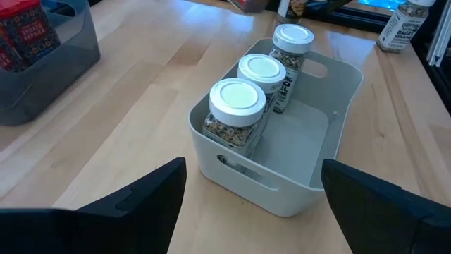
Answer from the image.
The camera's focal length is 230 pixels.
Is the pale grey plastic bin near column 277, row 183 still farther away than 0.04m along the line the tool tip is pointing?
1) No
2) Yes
2
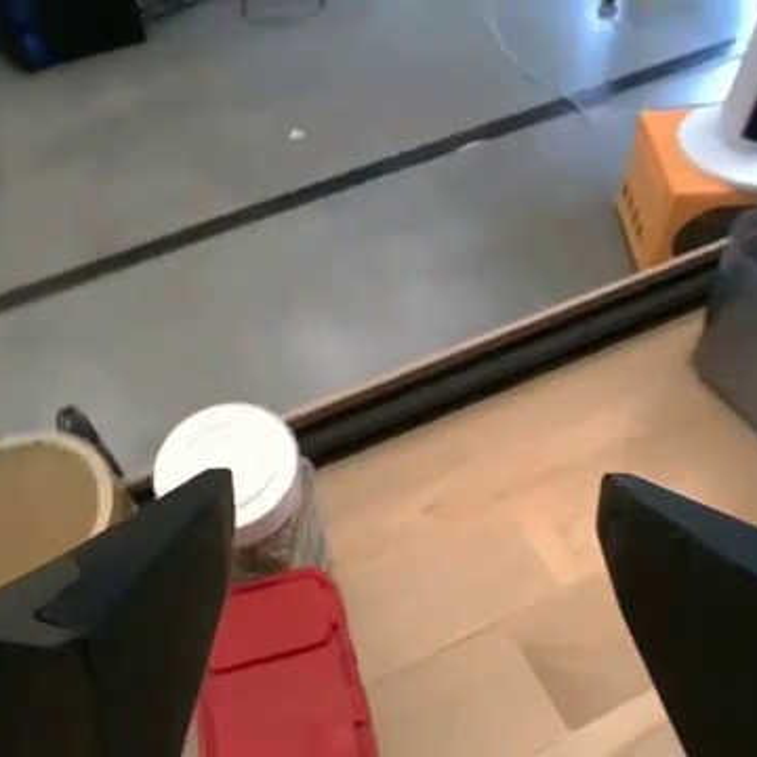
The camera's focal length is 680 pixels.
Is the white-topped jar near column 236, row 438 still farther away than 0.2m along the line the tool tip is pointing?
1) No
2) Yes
1
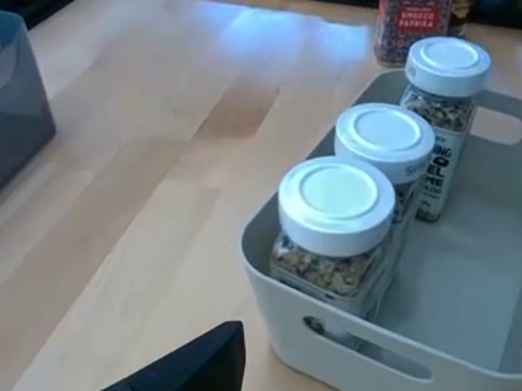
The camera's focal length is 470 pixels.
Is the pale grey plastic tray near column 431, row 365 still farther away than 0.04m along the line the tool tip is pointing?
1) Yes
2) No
1
